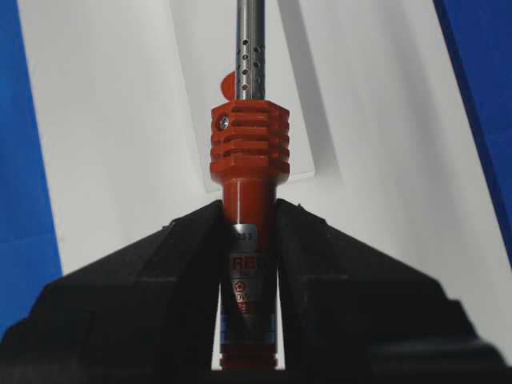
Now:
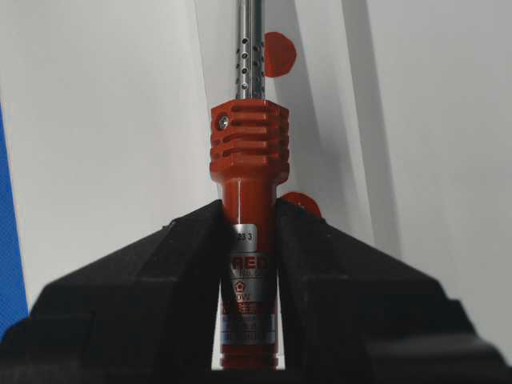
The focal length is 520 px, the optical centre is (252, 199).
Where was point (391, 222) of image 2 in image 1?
[319, 102]
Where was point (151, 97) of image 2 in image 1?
[136, 30]
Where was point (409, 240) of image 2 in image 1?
[333, 114]
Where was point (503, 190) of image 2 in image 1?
[400, 73]
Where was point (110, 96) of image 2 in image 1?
[106, 32]
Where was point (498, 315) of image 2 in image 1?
[405, 162]
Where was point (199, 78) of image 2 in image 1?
[170, 14]
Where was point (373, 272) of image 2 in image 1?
on the gripper
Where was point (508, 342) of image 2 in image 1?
[415, 181]
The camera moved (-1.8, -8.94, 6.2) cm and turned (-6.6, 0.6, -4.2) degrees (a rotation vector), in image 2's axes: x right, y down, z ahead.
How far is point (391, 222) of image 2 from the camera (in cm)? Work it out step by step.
Match in image 1: (319, 102)
Lens distortion: small
Corrected for the turn = (319, 102) rotated by (6.6, -0.6, 4.2) degrees = (325, 44)
Shift in y = 44 - 222 = -178 px
Pixels from centre = 44 - 199 = -155 px
Depth = (focal length * move down - pixels from centre * move ahead) / shift = (520 * (-8.94) - (-155) * 6.2) / (-178) = (-4648.8 - (-961)) / (-178) = -3687.8 / (-178) = 20.7 cm
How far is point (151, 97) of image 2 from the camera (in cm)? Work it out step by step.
Match in image 1: (136, 30)
Lens distortion: small
Corrected for the turn = (136, 30) rotated by (6.6, -0.6, 4.2) degrees = (140, -48)
Shift in y = -48 - 97 = -145 px
Pixels from centre = -48 - 199 = -247 px
Depth = (focal length * move down - pixels from centre * move ahead) / shift = (520 * (-8.94) - (-247) * 6.2) / (-145) = (-4648.8 - (-1531.4)) / (-145) = -3117.4 / (-145) = 21.5 cm
